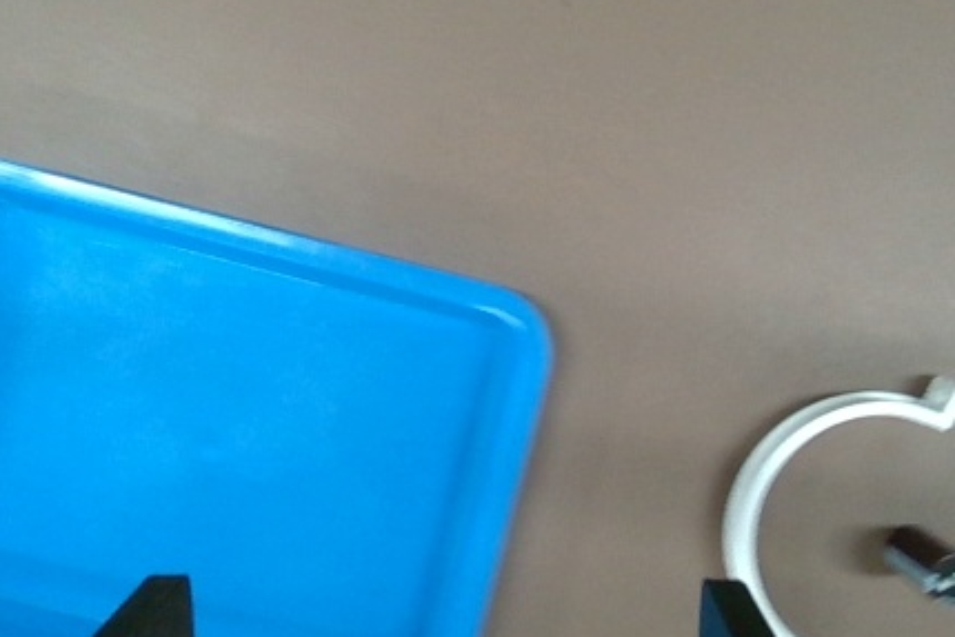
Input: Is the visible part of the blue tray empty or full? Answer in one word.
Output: Empty
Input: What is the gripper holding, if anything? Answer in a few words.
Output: Nothing that can be seen
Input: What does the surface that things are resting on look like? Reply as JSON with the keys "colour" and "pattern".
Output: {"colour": "brown", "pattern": "plain"}
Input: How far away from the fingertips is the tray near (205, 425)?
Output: roughly 13.8 inches
